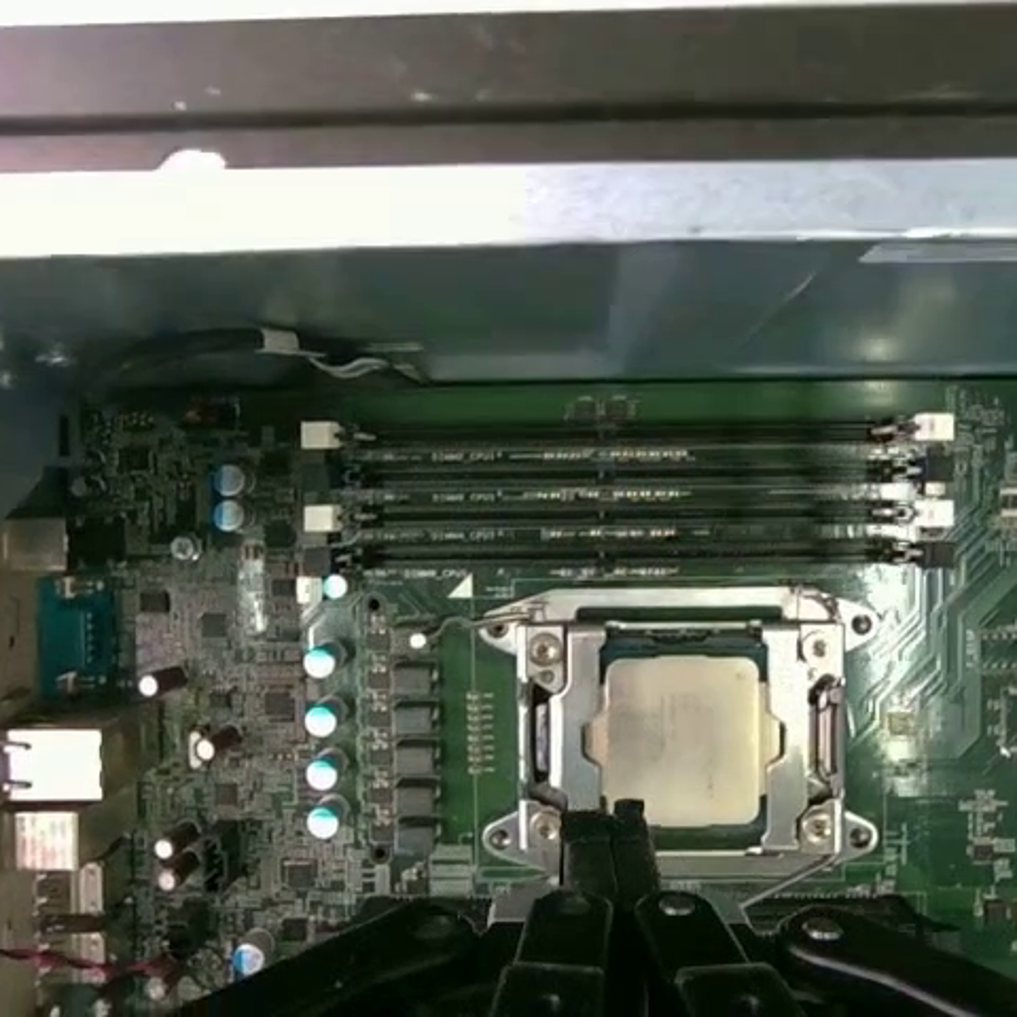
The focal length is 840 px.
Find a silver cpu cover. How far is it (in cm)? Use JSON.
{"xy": [712, 721], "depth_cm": 21.0}
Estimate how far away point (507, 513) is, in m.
0.216
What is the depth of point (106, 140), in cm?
6.9
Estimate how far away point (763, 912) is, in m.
0.214
